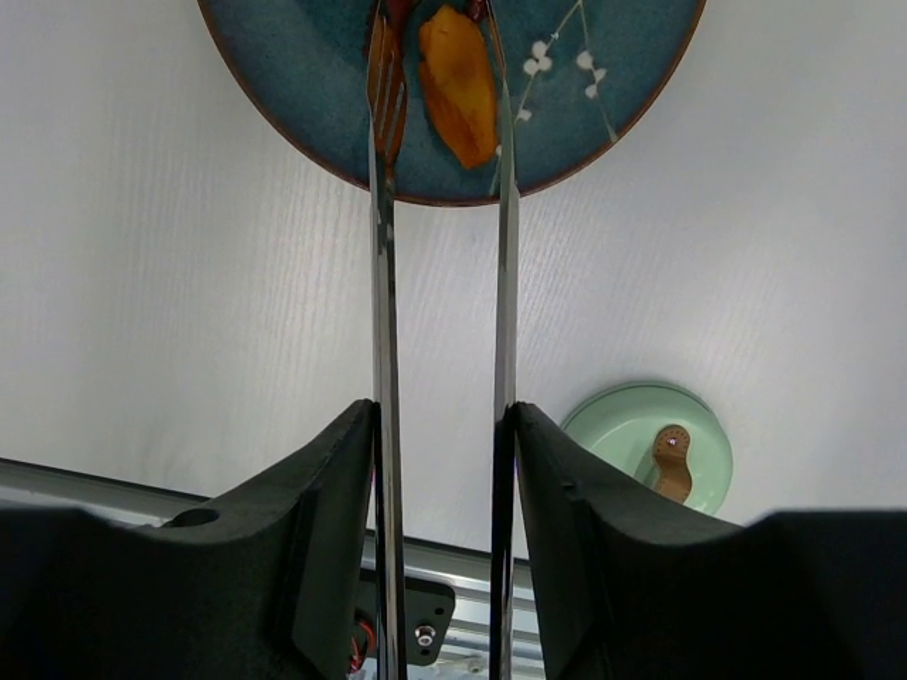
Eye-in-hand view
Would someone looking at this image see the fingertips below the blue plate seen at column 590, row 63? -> yes
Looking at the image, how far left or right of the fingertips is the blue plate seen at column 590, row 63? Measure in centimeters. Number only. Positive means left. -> -6.1
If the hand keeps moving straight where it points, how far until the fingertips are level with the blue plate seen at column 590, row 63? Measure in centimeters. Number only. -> 17.4
